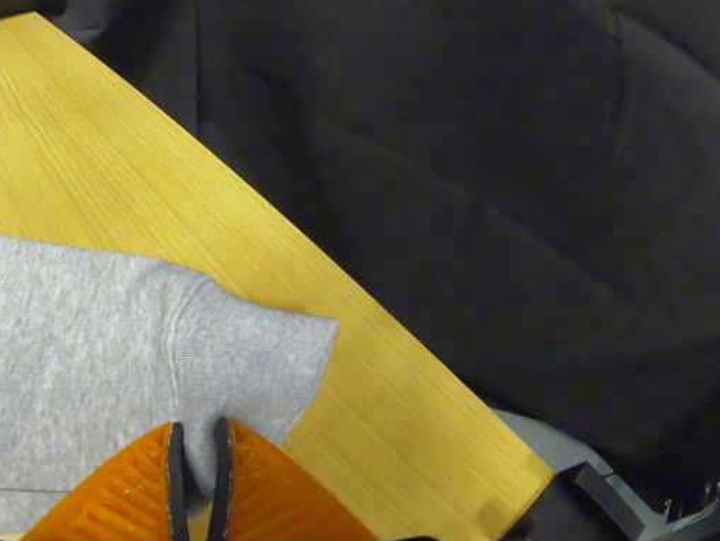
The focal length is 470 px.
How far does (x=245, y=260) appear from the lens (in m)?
0.210

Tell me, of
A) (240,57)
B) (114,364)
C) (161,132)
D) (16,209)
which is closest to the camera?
(114,364)

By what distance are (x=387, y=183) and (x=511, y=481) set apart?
49.6cm

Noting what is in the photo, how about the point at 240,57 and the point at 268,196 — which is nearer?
the point at 240,57

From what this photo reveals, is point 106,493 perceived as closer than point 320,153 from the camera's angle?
Yes

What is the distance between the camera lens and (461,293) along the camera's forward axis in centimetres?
65.4

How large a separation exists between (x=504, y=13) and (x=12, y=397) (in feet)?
1.805

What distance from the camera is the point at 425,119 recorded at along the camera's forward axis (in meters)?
0.531

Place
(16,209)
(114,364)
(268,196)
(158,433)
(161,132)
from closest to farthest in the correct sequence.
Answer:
(158,433) → (114,364) → (16,209) → (161,132) → (268,196)

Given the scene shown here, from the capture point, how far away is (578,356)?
23.97 inches

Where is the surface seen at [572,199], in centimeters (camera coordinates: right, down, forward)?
(26.0, -8.5, 49.9)

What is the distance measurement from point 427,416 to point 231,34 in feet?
2.078

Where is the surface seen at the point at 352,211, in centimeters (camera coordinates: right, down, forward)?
(-0.9, -9.5, 66.5)

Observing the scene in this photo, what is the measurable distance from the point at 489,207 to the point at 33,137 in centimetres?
50.0

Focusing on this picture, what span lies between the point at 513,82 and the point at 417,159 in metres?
0.172

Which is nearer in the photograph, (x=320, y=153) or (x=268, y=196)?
(x=320, y=153)

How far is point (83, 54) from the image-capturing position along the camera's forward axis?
311 millimetres

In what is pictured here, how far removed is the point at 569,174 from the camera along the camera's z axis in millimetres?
485

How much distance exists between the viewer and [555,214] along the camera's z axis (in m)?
0.522

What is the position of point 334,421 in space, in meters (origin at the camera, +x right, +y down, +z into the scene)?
(-0.006, 0.064, 0.166)

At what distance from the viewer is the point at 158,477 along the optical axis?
9.8 cm

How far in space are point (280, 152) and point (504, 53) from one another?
372 mm

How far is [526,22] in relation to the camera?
1.342 feet
